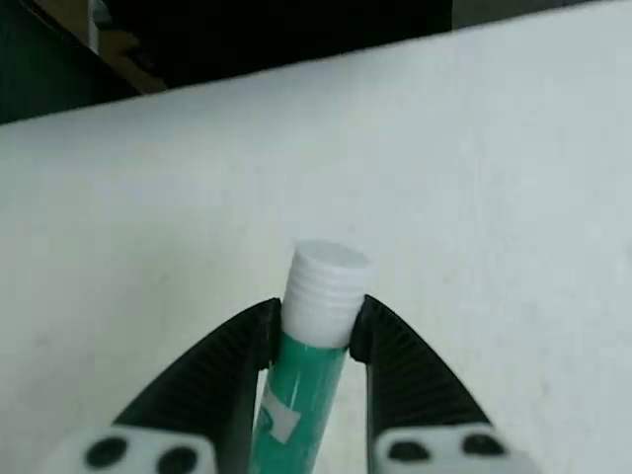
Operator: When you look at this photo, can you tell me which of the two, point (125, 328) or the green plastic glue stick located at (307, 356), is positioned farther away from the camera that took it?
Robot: point (125, 328)
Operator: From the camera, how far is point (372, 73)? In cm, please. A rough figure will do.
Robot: about 39 cm
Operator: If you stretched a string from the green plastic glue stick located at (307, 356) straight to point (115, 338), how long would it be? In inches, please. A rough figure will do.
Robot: about 11 in
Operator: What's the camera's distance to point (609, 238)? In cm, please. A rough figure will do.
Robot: about 33 cm
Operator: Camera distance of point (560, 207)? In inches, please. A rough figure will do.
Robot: about 13 in
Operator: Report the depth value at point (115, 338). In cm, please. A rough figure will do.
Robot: about 36 cm
